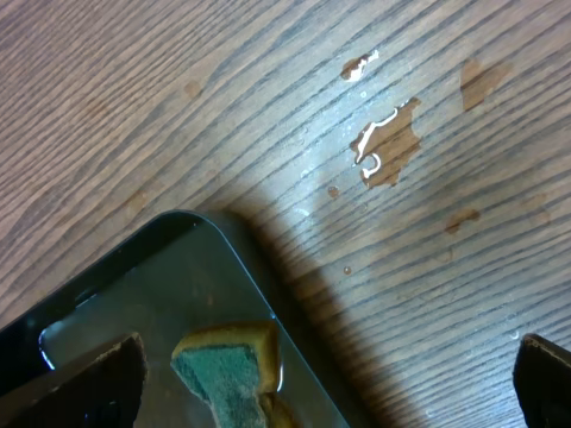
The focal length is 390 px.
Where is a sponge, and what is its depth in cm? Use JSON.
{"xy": [225, 360], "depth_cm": 19.3}
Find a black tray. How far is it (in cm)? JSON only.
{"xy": [184, 279], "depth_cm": 22.2}
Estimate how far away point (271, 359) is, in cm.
20.1
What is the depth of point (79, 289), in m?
0.213
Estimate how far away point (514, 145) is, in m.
0.182
